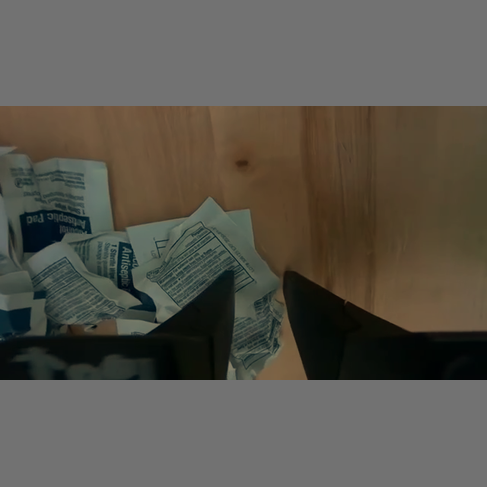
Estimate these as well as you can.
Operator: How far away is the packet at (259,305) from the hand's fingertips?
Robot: My estimate: 11 millimeters.
